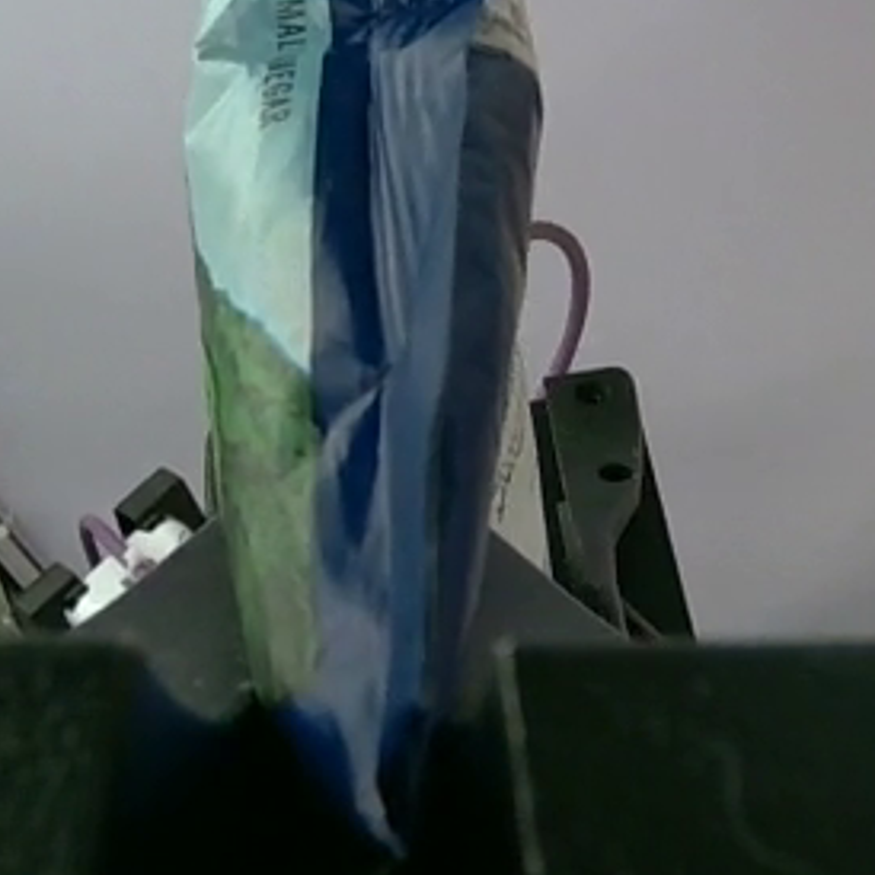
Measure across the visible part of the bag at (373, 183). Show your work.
Physical size ≈ 2.2 cm
Edge pixels: (189, 165), (529, 200)
Size in the image = √((529 − 189)² + (200 − 165)²) = 342 px
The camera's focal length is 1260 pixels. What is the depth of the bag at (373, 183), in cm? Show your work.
Distance = focal length × physical size / size in the image = 1260 × 2.2 / 342 = 8.1 cm
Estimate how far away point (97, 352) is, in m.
0.794
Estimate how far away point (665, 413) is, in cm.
75.9
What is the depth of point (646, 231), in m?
0.732
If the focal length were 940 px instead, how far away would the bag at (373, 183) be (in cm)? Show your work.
Distance = focal length × physical size / size in the image = 940 × 2.2 / 342 = 6.0 cm
